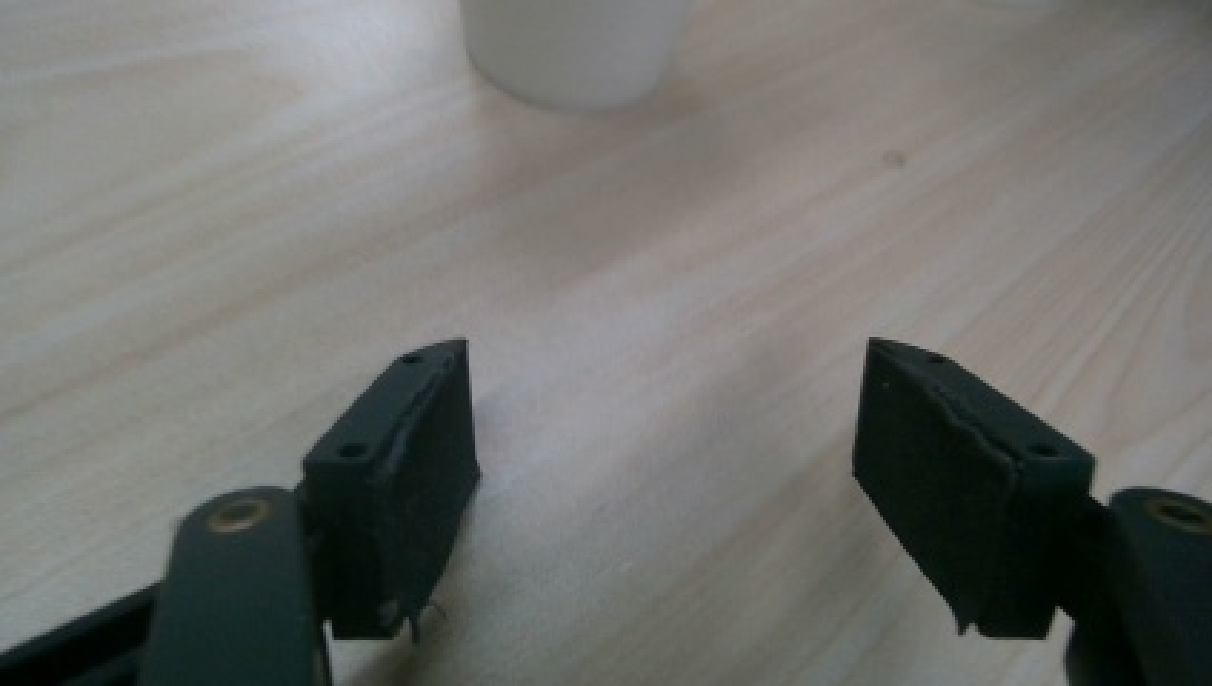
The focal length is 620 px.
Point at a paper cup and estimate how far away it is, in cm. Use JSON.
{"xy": [573, 50], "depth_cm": 13.7}
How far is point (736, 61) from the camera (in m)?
0.176
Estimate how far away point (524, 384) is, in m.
0.120
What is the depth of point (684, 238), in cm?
14.3
